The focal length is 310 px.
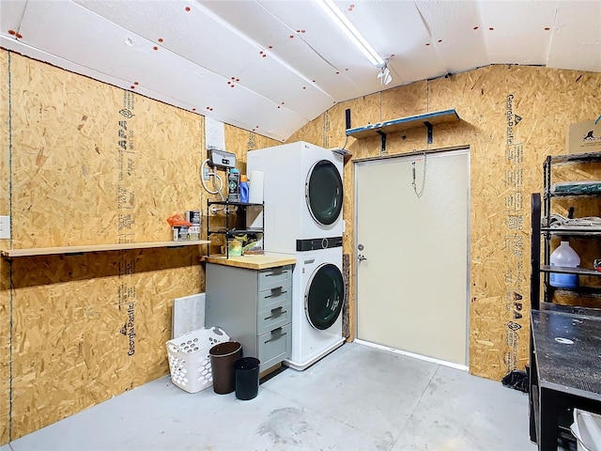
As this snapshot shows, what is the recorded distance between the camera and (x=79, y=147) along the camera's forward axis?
2121 mm

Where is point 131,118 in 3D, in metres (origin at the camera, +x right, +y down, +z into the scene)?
(-1.32, -0.83, 2.39)

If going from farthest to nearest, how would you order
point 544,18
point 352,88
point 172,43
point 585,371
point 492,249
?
point 352,88
point 492,249
point 172,43
point 544,18
point 585,371

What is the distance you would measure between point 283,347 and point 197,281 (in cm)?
100

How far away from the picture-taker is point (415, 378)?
8.55 ft

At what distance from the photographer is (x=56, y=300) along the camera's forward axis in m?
2.03

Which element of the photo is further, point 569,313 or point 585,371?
point 569,313

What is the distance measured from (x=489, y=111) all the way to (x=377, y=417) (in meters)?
2.55

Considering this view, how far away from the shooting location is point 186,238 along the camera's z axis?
8.65 ft

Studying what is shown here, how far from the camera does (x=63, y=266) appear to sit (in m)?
2.06

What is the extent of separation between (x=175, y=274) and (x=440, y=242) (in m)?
2.46

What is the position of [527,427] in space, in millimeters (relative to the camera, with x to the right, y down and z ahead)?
(1452, 1295, 1963)

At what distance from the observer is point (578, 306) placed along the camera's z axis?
216 cm

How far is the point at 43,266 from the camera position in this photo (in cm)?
198

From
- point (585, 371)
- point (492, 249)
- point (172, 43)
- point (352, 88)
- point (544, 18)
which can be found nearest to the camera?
point (585, 371)

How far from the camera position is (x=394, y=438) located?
74.0 inches

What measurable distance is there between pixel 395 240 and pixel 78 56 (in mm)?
2951

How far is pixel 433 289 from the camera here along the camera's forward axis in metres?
2.94

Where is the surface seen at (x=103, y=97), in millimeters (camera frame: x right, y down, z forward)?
(-1433, -934, 2234)

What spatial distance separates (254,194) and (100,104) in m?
1.40

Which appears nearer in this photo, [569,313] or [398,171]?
[569,313]

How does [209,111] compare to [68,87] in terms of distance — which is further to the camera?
[209,111]

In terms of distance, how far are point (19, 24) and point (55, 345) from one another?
1936 millimetres
